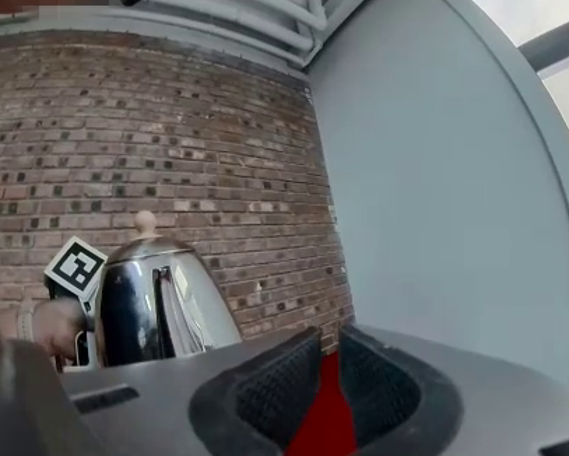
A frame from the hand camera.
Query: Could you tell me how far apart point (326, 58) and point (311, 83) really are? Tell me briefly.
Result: Point (326, 58) and point (311, 83) sit about 21.9 centimetres from each other.
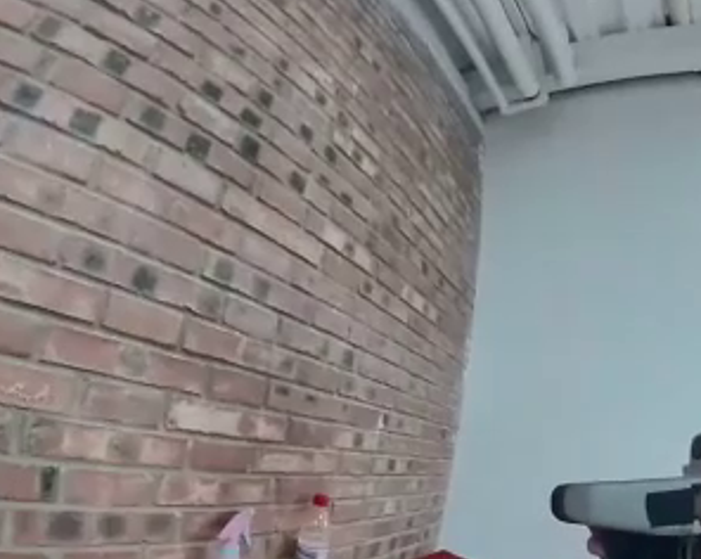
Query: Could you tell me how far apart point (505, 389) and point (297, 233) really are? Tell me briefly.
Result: Point (505, 389) and point (297, 233) sit about 92.9 centimetres from each other.
